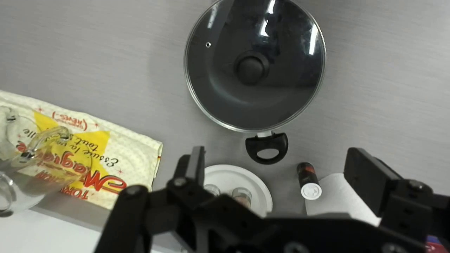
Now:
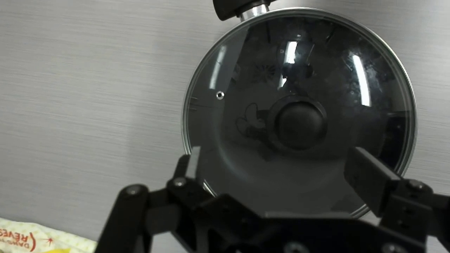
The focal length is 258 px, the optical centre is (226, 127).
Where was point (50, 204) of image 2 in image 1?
[94, 102]
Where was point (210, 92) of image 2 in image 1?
[203, 40]
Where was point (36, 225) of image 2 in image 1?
[86, 114]
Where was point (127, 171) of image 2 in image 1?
[147, 85]
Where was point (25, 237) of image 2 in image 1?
[80, 121]
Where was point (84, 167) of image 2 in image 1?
[117, 79]
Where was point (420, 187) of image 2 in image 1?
on the gripper
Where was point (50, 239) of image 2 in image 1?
[96, 124]
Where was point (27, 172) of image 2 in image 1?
[77, 78]
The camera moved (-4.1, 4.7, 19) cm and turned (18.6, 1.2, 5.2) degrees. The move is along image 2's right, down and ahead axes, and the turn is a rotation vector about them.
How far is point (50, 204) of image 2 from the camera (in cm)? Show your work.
Match in image 1: (94, 102)
Lens distortion: small
Without the rotation = (94, 102) rotated by (-18.6, -1.2, -5.2) degrees = (85, 200)
Disparity in x = 85 - 50 = 35 px
Pixels from centre = 85 - 226 = -141 px
Depth = (focal length * move right - pixels from centre * move ahead) / disparity = (258 * (-4.1) - (-141) * 19) / 35 = (-1057.8 - (-2679)) / 35 = 1621.2 / 35 = 46.3 cm
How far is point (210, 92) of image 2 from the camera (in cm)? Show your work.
Match in image 1: (203, 40)
Lens distortion: small
Without the rotation = (203, 40) rotated by (-18.6, -1.2, -5.2) degrees = (195, 129)
Disparity in y = 129 - 92 = 37 px
Pixels from centre = 129 - 127 = 2 px
Depth = (focal length * move down - pixels from centre * move ahead) / disparity = (258 * 4.7 - 2 * 19) / 37 = (1212.6 - 38) / 37 = 1174.6 / 37 = 31.7 cm
